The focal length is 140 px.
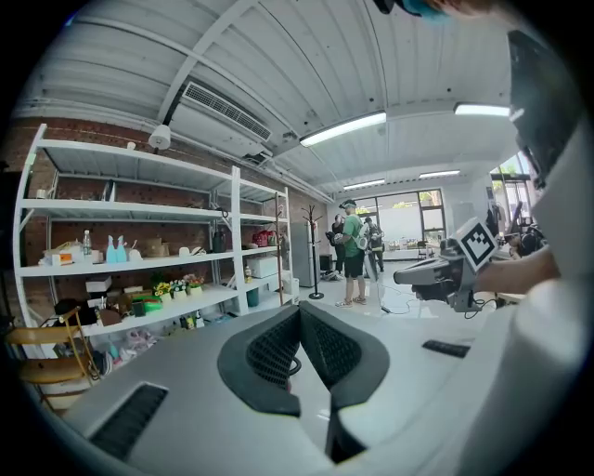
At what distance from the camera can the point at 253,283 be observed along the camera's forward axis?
5.464 ft

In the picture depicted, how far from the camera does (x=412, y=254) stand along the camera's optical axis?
4.553 meters

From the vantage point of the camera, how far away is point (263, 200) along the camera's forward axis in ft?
8.071

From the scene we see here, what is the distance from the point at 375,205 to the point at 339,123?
4.596 metres

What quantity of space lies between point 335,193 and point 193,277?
5670 millimetres

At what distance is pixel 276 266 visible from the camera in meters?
2.070

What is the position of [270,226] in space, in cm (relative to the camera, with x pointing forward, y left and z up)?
(280.0, 60.1, 24.1)

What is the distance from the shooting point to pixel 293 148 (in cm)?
219.5

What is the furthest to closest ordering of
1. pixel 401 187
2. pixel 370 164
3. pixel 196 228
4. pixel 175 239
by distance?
pixel 401 187 > pixel 370 164 > pixel 196 228 > pixel 175 239

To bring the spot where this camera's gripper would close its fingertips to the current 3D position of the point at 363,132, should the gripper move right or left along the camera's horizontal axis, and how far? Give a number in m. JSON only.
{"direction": "right", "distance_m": 1.125}

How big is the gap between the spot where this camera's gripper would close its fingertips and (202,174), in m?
1.682

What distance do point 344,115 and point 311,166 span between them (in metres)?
1.701

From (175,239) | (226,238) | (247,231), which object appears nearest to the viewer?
(175,239)

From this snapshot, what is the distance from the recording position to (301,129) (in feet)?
6.405

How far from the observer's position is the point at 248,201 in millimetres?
2331

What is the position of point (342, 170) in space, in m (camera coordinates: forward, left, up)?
(3.614, -1.197, 1.896)

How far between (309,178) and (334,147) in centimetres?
160.5

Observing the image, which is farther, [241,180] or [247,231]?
[247,231]

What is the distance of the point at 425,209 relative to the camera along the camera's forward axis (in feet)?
14.271

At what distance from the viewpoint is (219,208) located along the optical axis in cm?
135.6

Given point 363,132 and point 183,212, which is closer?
point 183,212

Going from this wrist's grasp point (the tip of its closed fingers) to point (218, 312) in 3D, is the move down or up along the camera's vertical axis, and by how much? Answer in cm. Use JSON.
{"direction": "down", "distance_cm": 96.4}

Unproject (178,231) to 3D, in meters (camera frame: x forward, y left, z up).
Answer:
(1.394, 1.480, 0.088)

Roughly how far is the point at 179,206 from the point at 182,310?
1224 mm

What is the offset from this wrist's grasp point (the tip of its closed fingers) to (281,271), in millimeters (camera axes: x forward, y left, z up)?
(2088, 304, -473)

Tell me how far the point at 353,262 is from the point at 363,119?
1.974m
